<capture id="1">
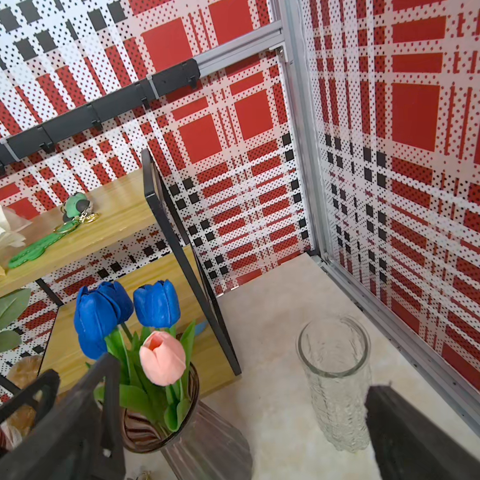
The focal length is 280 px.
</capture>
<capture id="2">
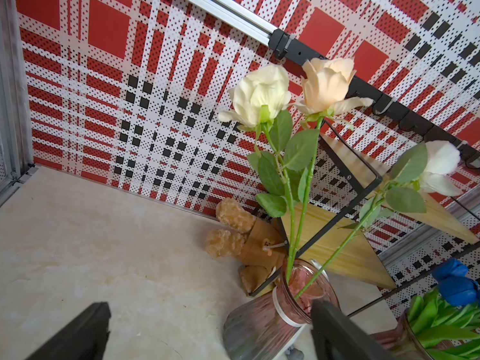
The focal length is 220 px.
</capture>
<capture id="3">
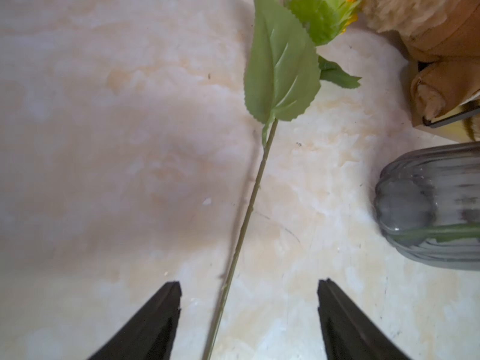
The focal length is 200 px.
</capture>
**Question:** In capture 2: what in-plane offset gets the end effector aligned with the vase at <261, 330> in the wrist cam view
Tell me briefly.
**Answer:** 8.7 cm to the right and 26.8 cm down.

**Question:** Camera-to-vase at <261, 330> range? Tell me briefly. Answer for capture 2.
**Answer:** Estimated at 35.8 cm.

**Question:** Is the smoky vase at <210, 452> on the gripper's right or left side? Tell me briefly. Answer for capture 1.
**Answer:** Looks like left.

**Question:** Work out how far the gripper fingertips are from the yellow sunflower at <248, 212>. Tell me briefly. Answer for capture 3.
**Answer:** 7.6 cm from the fingertips.

